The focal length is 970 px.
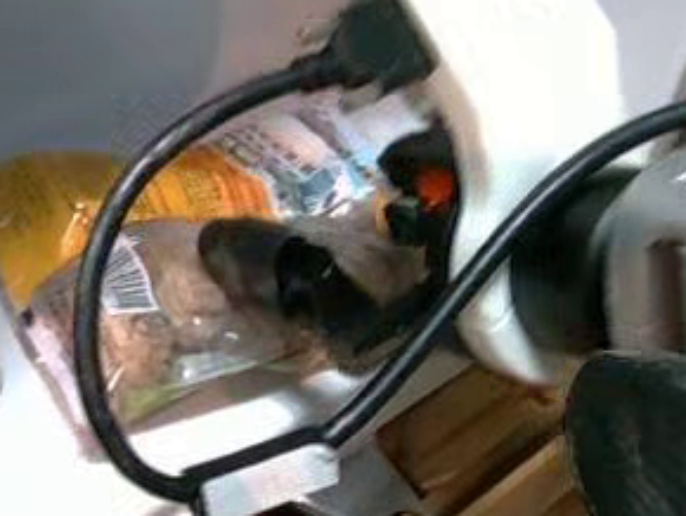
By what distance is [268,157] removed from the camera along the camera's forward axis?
0.370m

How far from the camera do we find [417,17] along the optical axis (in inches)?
8.00

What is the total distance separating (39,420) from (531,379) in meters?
0.150

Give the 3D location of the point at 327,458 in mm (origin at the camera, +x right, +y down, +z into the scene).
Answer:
(-4, 41, 197)

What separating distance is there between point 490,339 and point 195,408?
0.110 metres

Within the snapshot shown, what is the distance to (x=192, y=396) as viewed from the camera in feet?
0.964

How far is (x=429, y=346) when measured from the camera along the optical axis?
20.8 centimetres

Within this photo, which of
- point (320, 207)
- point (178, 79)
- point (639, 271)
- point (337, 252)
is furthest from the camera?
point (178, 79)

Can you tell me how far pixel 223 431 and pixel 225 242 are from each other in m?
0.059

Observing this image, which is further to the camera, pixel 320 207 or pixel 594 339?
pixel 320 207

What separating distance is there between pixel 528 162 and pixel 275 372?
12.7 cm

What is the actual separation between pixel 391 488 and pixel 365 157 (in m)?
0.128

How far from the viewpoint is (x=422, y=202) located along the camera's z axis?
0.790 feet

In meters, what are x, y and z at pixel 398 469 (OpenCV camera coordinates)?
(0.019, 0.075, 0.341)

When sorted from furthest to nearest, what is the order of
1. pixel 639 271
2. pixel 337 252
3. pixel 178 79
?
1. pixel 178 79
2. pixel 337 252
3. pixel 639 271

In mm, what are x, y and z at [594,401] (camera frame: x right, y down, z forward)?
(25, 15, 100)

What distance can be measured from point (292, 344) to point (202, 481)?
0.107 m

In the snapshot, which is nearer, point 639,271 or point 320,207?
point 639,271

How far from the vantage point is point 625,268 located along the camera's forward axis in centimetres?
18.9

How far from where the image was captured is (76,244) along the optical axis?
30.7cm

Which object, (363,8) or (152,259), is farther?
(152,259)

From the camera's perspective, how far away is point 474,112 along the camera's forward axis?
0.205m

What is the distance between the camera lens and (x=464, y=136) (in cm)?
21.0
